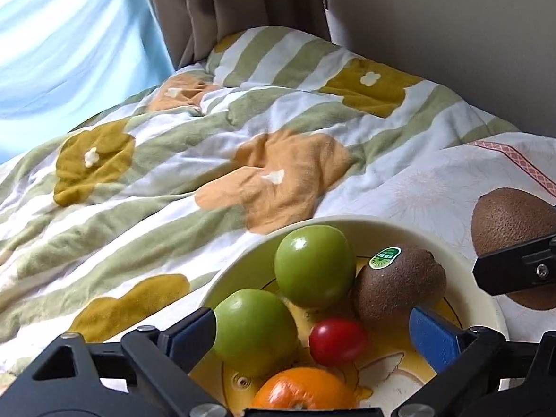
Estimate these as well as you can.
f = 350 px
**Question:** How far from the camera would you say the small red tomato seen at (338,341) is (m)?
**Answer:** 0.202 meters.

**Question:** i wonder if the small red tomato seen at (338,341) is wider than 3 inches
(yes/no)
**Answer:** No.

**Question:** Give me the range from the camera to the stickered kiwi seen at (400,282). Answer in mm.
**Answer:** 205 millimeters.

